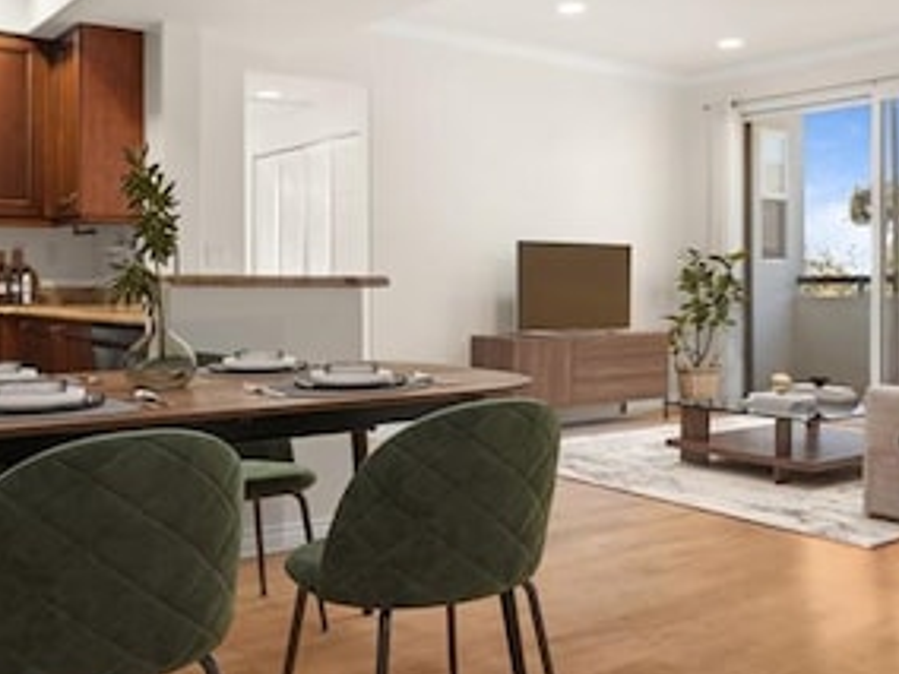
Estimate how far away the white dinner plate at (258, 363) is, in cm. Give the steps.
Opposite edges: (212, 363), (306, 363)
True span ≈ 23.5 cm
Apparent span = 306 − 212 = 94 px
Focal length ≈ 1040 px
Depth = focal length × true span / apparent span = 1040 × 23.5 / 94 = 260.0 cm
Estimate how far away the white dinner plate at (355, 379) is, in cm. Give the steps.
Opposite edges: (296, 379), (402, 379)
True span ≈ 23.5 cm
Apparent span = 402 − 296 = 106 px
Depth = focal length × true span / apparent span = 1040 × 23.5 / 106 = 230.6 cm
